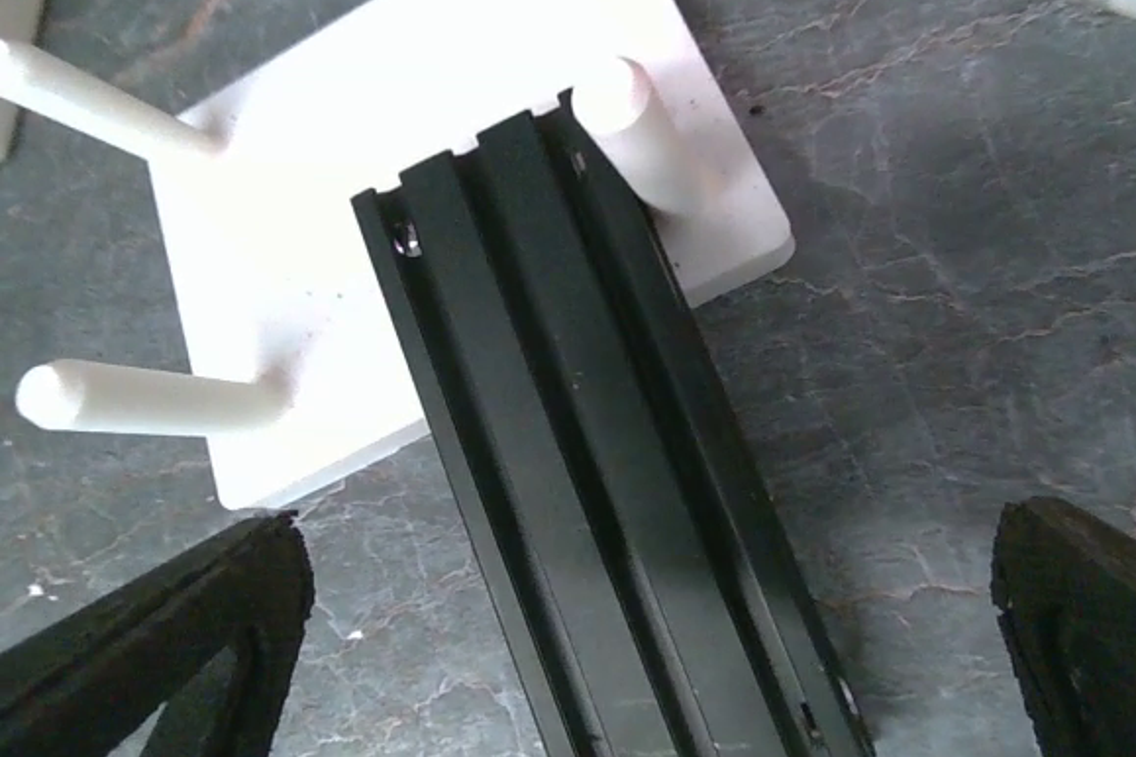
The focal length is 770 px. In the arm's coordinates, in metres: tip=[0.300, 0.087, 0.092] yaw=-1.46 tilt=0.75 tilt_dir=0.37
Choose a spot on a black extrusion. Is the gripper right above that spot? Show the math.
Black extrusion: at (660, 620)
Where the gripper would land: (699, 525)
Error right in the image ≈ -0.009 m
Error up in the image ≈ -0.018 m
Image right, in the arm's axes = (cos(yaw), sin(yaw)) = (cos(-1.46), sin(-1.46)) = (0.111, -0.994)
Image up, in the arm's axes = (-sin(yaw), cos(yaw)) = (0.994, 0.111)
Move = error right · image right + error up · image up = -0.009 · (0.111, -0.994) + (-0.018) · (0.994, 0.111) = (-0.019, 0.007) m
Goal = tip + move = (0.300, 0.087) + (-0.019, 0.007) = (0.281, 0.094) m
Distance to move = √((-0.019)² + 0.007²) = 0.02025 m
Lined up (within 0.02 m)? 0.02025 ≥ 0.02, so no
